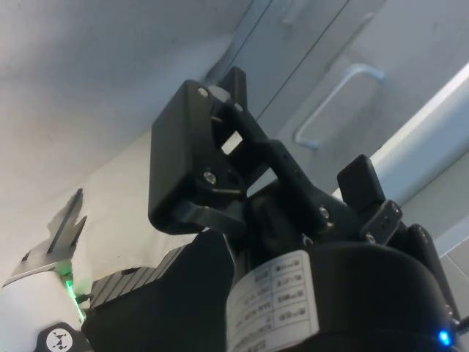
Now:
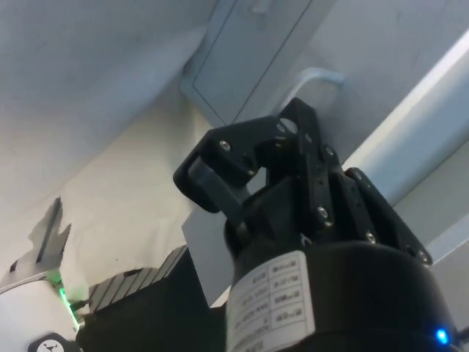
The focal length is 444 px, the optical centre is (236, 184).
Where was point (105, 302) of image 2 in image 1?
[100, 300]
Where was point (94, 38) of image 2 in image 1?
[137, 38]
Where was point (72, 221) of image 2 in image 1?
[88, 213]
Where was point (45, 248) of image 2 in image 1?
[58, 240]
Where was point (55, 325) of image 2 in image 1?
[63, 315]
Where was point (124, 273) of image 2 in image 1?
[123, 272]
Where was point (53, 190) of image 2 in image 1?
[76, 181]
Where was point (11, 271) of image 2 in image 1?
[22, 261]
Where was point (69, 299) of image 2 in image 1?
[75, 291]
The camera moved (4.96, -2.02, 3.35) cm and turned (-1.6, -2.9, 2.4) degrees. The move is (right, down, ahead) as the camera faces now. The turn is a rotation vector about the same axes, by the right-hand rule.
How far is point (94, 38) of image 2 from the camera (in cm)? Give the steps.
In image 1: (137, 38)
Lens distortion: small
With the camera's turn undone = (137, 38) rotated by (1.6, 2.9, -2.4) degrees = (153, 30)
Shift in x = 153 - 94 = 59 px
Pixels from centre = 153 - 236 = -83 px
Depth = (focal length * move right - pixels from centre * move ahead) / shift = (444 * 4.96 - (-83) * 3.35) / 59 = (2202.24 - (-278.05)) / 59 = 2480.29 / 59 = 42.0 cm
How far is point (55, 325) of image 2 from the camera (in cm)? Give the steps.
In image 1: (63, 315)
Lens distortion: small
With the camera's turn undone = (63, 315) rotated by (1.6, 2.9, -2.4) degrees = (95, 306)
Shift in x = 95 - 55 = 40 px
Pixels from centre = 95 - 236 = -141 px
Depth = (focal length * move right - pixels from centre * move ahead) / shift = (444 * 4.96 - (-141) * 3.35) / 40 = (2202.24 - (-472.35)) / 40 = 2674.59 / 40 = 66.9 cm
